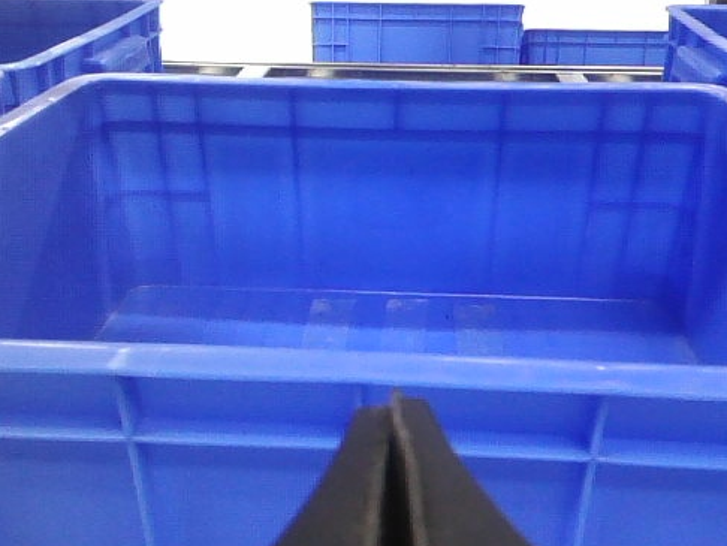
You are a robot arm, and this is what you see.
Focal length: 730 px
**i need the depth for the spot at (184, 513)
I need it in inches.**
about 9.5 in

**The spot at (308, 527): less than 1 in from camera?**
no

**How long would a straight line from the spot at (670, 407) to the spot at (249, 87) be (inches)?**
about 14.2 in

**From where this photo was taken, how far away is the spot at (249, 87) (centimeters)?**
about 48.6 cm

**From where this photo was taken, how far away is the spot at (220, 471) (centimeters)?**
about 23.2 cm

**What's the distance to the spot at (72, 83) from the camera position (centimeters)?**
about 48.3 cm

